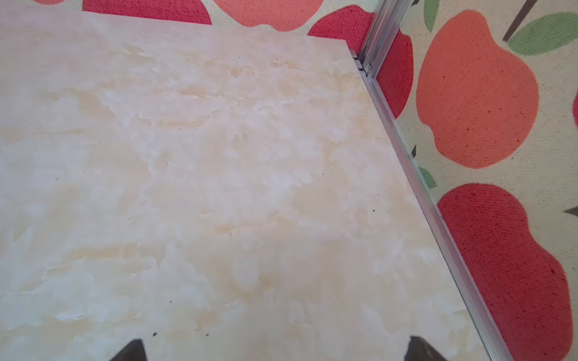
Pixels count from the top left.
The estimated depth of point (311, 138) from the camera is 35.9 centimetres.
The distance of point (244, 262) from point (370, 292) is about 11.6 centimetres.
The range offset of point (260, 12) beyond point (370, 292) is 18.6 centimetres.
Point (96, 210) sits 23.9 centimetres from the camera.
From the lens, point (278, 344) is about 21.5 centimetres away.
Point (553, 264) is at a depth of 28.8 centimetres.
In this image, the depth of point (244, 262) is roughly 24.6 centimetres.
